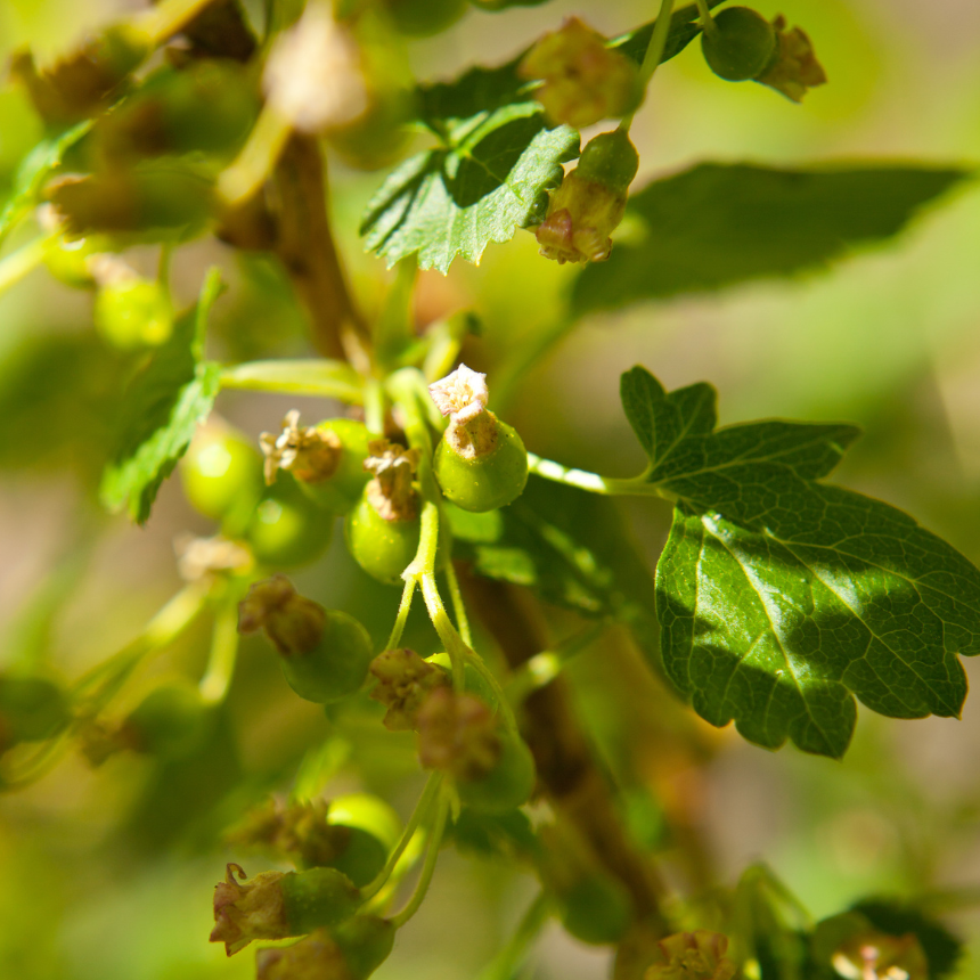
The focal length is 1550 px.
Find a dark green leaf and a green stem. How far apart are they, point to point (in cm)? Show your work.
Dark green leaf: pixel (753, 226), depth ≈ 11.0 cm
Green stem: pixel (594, 480), depth ≈ 8.4 cm
Gap in the image plane ≈ 2.2 cm
Depth gap = 11.0 − 8.4 = 2.6 cm
Total distance = √(gap in the image plane² + depth gap²) = √(2.2² + 2.6²) = 3.4 cm
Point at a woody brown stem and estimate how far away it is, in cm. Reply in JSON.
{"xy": [565, 743], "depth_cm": 9.9}
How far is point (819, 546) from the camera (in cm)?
8.1
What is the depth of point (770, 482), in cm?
8.4
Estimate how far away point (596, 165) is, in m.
0.076
